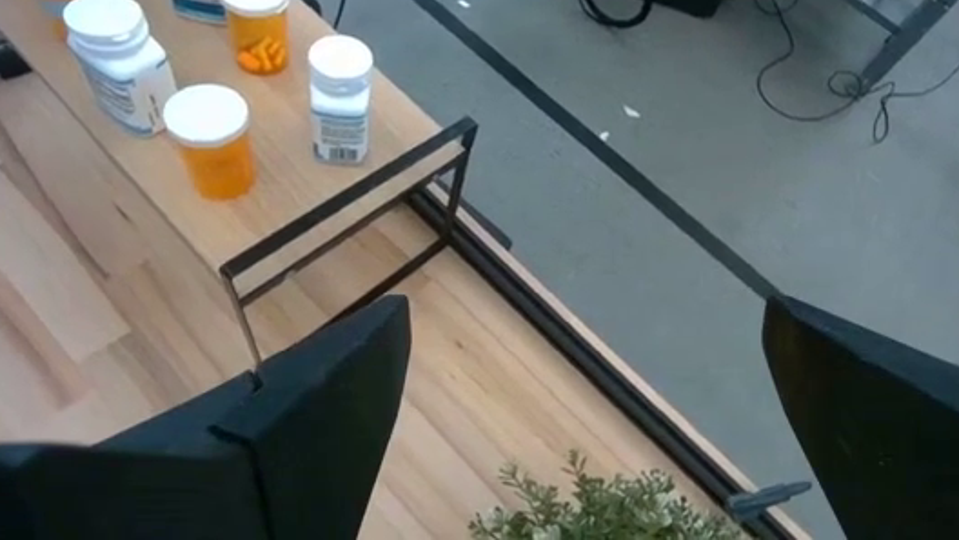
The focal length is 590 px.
Suppose a toy car drives from the white bottle at <120, 57> straight to the photo's right side. Does it have to cross the middle of the photo? Yes
For someone behind the camera facing the same way, is the white cap at <206, 110> on their left-hand side? Yes
